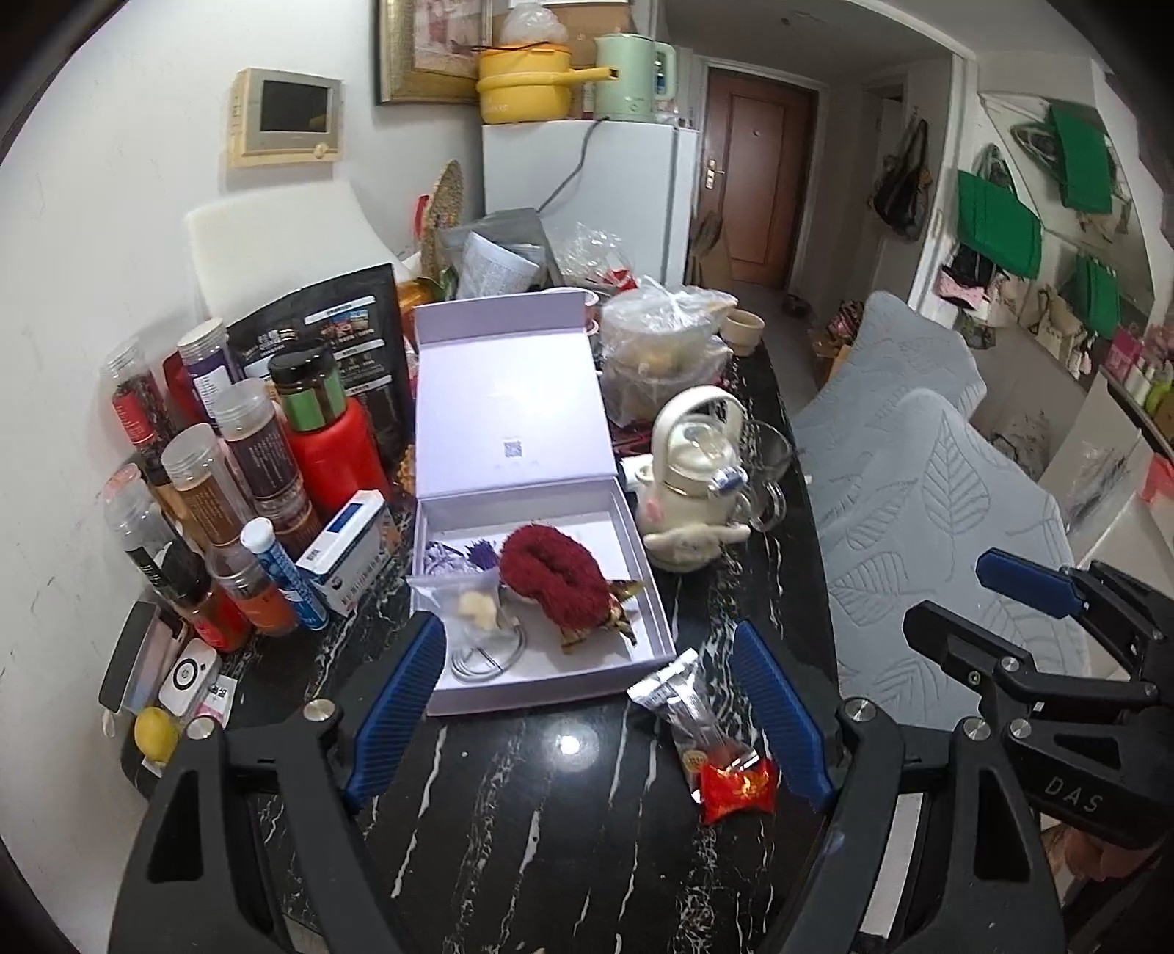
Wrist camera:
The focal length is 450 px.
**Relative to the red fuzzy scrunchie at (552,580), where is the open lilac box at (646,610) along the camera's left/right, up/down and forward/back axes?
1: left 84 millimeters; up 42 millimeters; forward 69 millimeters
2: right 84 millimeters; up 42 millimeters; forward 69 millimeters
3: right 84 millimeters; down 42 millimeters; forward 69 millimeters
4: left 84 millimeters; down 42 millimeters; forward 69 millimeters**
3

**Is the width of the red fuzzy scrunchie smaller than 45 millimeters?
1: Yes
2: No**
2

